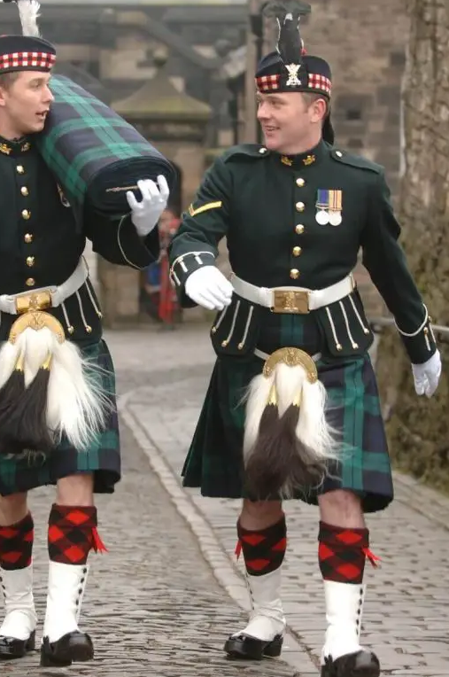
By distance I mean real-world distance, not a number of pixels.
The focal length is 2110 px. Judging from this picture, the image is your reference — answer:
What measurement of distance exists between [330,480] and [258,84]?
1.33 metres

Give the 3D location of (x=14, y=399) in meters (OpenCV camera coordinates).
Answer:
(-0.68, 0.20, 6.81)

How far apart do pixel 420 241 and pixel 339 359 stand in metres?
6.81

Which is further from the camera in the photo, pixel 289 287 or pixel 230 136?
pixel 230 136

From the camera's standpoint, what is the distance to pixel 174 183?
22.3 ft

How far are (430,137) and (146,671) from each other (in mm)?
7083

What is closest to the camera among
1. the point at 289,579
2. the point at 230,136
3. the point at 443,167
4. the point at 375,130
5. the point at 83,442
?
the point at 83,442

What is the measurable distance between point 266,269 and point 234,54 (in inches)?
1998

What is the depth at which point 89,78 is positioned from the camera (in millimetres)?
59395

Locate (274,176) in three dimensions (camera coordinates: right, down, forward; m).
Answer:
(0.17, -0.53, 6.98)

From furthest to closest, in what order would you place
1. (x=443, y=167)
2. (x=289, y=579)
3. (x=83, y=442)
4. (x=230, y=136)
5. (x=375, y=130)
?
(x=230, y=136)
(x=375, y=130)
(x=443, y=167)
(x=289, y=579)
(x=83, y=442)

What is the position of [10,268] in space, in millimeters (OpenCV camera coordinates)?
(-703, -228, 6919)

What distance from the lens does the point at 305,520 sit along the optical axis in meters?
11.9

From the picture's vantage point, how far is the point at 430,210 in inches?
526

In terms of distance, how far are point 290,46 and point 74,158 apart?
84cm

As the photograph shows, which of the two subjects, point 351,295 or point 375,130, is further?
point 375,130

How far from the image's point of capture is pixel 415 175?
13.8m

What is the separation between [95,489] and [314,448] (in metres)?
0.79

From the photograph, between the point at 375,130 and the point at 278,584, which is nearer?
the point at 278,584

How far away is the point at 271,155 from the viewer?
7018mm

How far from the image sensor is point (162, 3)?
69.2 meters

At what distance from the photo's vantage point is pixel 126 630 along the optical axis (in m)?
7.73

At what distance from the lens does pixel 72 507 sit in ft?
22.4
